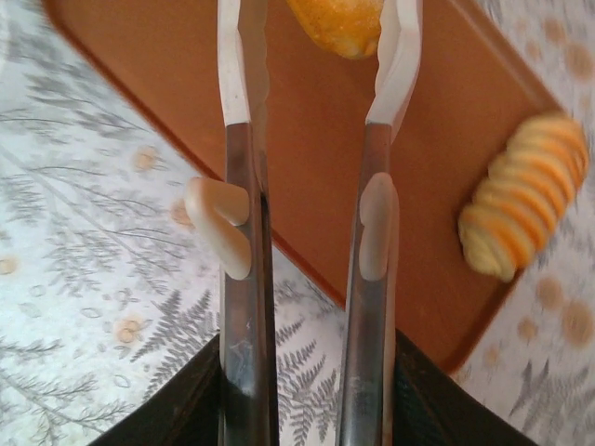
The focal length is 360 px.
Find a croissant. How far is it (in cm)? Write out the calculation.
Pixel: (519, 203)
Endpoints: (488, 172), (561, 217)
Span in the image = sqrt((561 - 488)**2 + (217 - 172)**2) = 86 px
True span ~ 6.2 cm
Distance from the camera = focal length * true span / span in the image = 360 * 6.2 / 86 = 26.0 cm
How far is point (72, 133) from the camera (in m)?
0.221
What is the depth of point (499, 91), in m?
0.313
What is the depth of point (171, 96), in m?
0.236
